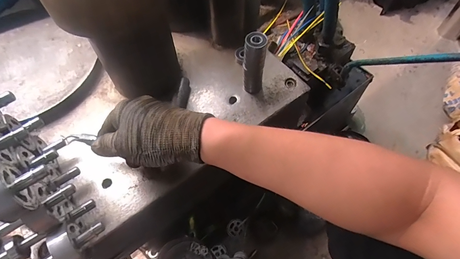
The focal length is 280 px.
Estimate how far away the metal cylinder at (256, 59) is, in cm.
43.5
